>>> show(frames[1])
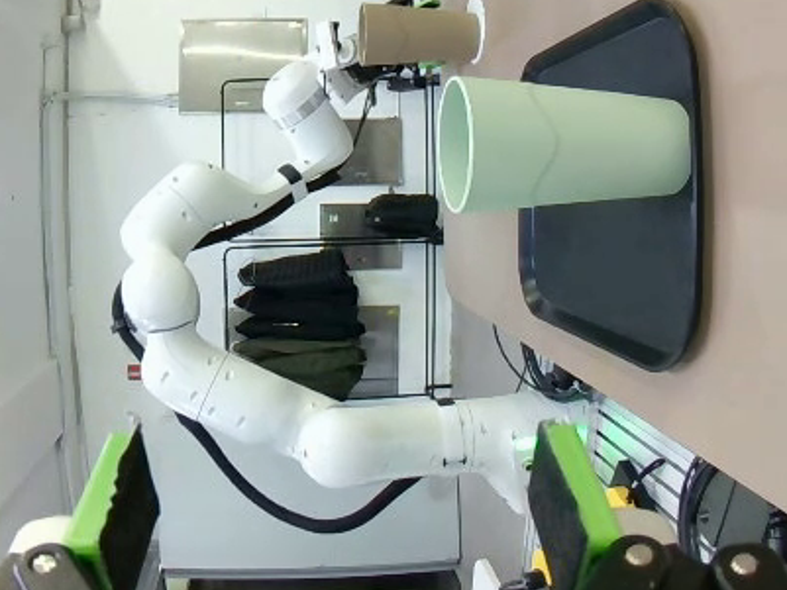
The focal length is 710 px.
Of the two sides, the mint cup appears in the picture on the right.
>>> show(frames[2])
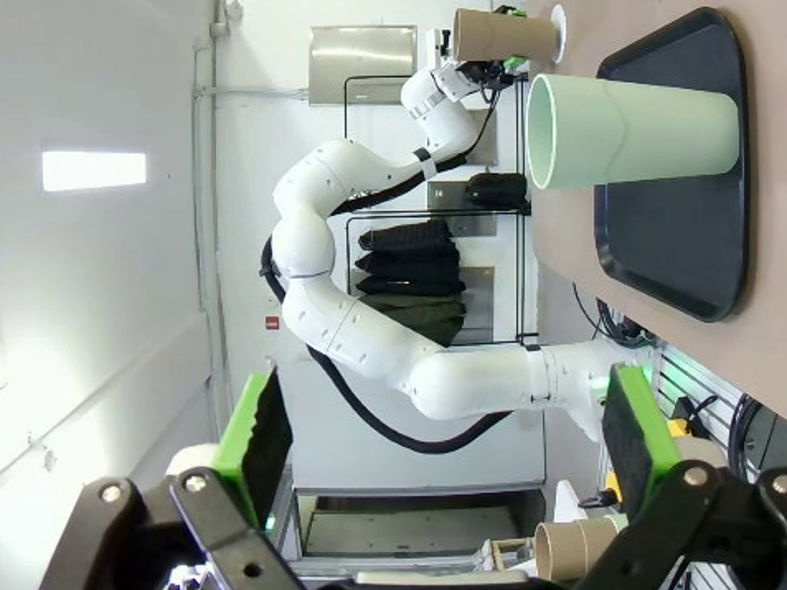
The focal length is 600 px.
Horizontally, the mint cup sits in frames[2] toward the right.
